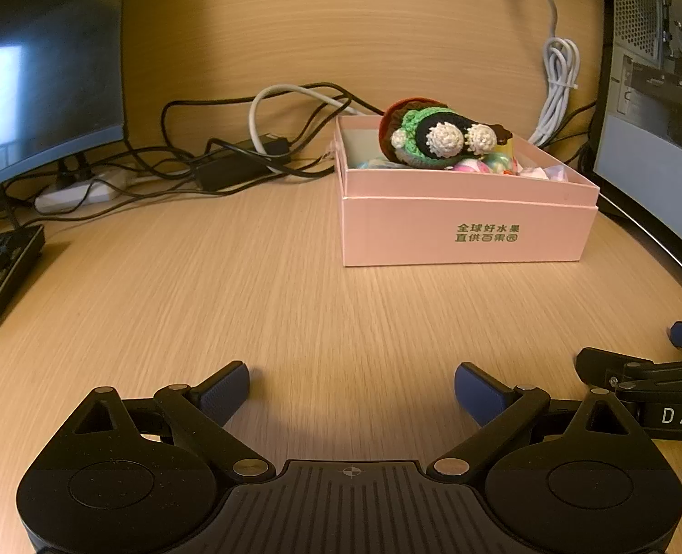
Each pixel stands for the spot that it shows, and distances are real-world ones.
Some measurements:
(1) What is the direct line distance between point 479,310 and point 156,40?
Solution: approx 0.474 m
(2) Estimate the real-world distance between point 489,390 and point 172,218.
Solution: It's about 0.313 m.
(3) Ranking point 172,218 and point 489,390 by distance from the camera, which comes out farther?
Solution: The farther one is point 172,218.
(4) Distance, point 122,216 to point 425,86?
Solution: My estimate is 0.388 m.
(5) What's the distance from my viewpoint to point 156,40?
Solution: 0.316 m from the camera.
(6) Find the depth of point 122,216.
Solution: The depth is 0.327 m.
(7) From the camera, how far is point 425,86?
Solution: 0.368 m.
(8) How far into the scene is point 479,310, counting from the camera?
Solution: I'd estimate 0.198 m.
